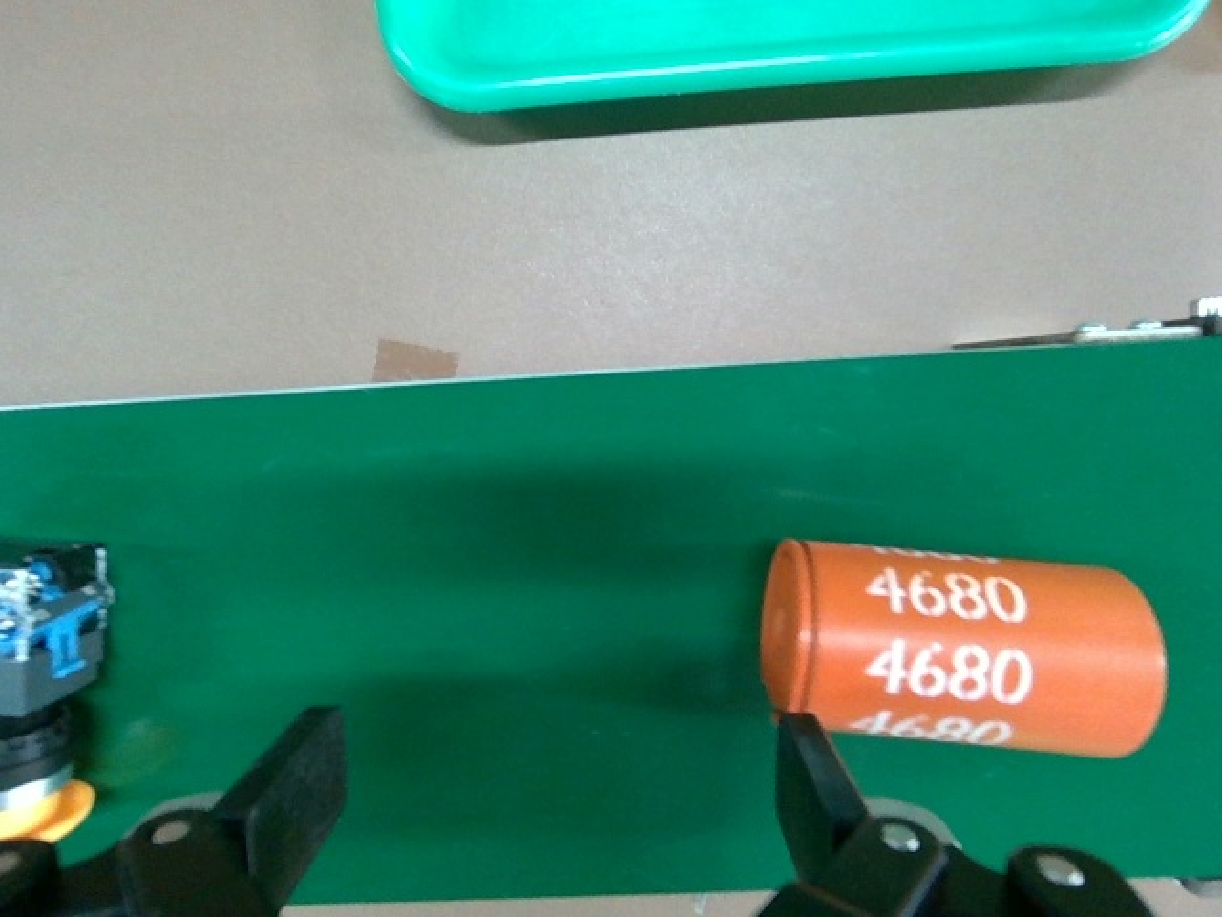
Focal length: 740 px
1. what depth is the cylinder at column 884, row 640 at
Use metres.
About 0.16 m.
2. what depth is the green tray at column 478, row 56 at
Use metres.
About 0.25 m.
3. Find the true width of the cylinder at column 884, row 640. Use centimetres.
About 4 cm.
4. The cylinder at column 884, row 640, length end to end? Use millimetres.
About 88 mm.
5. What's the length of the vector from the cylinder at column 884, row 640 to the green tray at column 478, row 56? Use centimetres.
About 22 cm.
